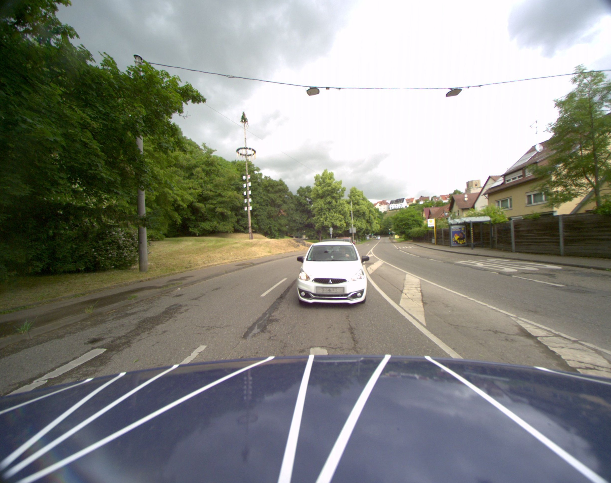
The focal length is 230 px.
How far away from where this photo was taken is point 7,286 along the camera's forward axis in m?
6.76

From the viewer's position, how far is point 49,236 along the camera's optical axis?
6453 mm

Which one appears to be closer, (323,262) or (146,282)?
(323,262)

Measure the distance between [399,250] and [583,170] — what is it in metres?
15.9

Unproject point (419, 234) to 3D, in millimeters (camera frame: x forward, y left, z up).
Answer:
(39739, -20466, 1201)

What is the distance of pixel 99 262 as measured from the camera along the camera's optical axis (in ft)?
32.5

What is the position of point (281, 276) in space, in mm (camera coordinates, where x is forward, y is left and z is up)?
(10357, 1062, -1613)

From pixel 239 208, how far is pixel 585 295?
46.6 metres

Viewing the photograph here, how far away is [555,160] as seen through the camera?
441 inches

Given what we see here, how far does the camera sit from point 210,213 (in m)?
38.0

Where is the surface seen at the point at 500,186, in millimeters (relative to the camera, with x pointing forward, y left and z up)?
(27999, -24835, 6951)

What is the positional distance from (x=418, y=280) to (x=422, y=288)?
1.35 meters

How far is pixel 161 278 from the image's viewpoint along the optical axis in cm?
1002

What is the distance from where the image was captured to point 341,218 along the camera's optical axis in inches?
1700

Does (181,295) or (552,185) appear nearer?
(181,295)

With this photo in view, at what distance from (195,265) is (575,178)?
20.1 m

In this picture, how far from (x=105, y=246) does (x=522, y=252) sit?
22.5 metres

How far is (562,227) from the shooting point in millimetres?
10909

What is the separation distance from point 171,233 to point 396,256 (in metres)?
36.9

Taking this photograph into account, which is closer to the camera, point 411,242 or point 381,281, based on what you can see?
point 381,281

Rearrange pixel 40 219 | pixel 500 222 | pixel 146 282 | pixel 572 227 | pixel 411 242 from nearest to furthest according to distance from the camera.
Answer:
1. pixel 40 219
2. pixel 146 282
3. pixel 572 227
4. pixel 500 222
5. pixel 411 242

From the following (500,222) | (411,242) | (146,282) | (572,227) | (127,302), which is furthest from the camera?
(411,242)

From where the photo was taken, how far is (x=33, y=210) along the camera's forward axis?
6525mm
